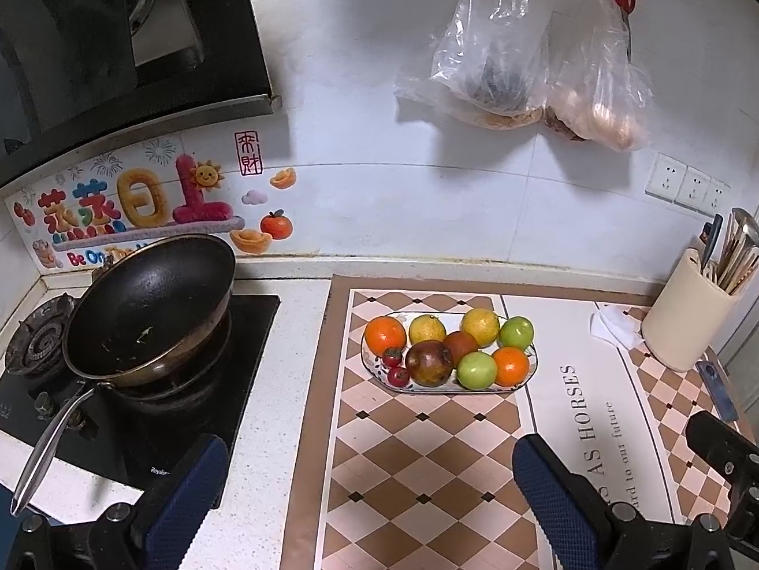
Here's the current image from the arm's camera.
### When shrinking the frame from the left edge only, which survives the crop longest, the black wok or the dark reddish fruit at (428, 362)?
The dark reddish fruit

### If a cursor that belongs on the dark reddish fruit at (428, 362) sat on the black wok instead, which way would it be off, right or left?
Left

